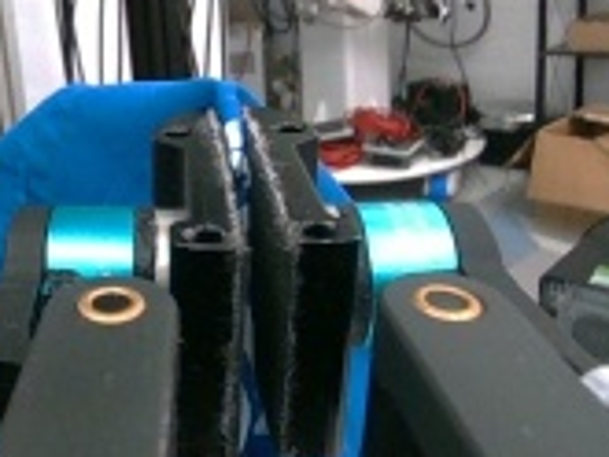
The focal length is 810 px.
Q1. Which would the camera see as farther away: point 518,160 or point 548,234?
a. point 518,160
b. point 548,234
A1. a

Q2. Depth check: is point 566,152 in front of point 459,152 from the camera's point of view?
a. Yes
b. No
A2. a

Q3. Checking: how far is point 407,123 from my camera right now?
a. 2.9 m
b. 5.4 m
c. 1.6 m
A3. a

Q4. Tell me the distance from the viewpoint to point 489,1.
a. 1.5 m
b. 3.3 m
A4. b

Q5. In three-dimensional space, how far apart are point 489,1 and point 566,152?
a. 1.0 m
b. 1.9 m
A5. a

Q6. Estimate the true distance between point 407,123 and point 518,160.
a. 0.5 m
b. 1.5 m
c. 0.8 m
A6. a

